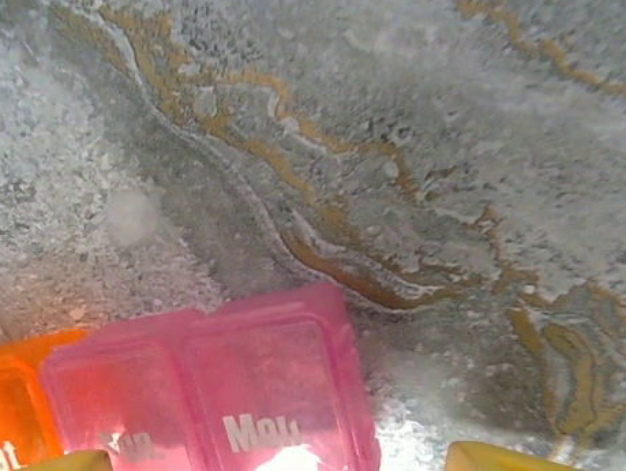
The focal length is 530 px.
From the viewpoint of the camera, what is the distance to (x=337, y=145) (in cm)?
10.0

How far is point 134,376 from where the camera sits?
9.0 cm

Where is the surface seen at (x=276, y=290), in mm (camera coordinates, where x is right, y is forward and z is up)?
(-8, 107, -11)

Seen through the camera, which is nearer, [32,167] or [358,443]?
[358,443]

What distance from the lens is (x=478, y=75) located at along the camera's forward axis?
3.72 inches

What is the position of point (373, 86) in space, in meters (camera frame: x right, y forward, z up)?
(0.010, 0.098, 0.026)

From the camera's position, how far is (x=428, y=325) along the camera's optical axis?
103mm

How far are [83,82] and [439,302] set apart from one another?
0.273 ft

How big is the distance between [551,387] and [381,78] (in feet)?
0.21

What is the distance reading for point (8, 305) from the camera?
120 millimetres

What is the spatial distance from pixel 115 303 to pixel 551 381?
0.296ft

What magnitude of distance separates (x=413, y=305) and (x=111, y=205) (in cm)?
6.5

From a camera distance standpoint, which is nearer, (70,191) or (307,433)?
(307,433)

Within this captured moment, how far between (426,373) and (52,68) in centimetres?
9.8

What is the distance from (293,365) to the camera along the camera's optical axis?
0.08m

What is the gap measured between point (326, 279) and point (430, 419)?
0.115ft

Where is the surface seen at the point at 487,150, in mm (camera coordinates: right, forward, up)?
(30, 96, 15)

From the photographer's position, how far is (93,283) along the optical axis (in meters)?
0.11

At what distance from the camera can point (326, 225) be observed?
103 millimetres

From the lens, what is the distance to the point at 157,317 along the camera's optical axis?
10.8cm
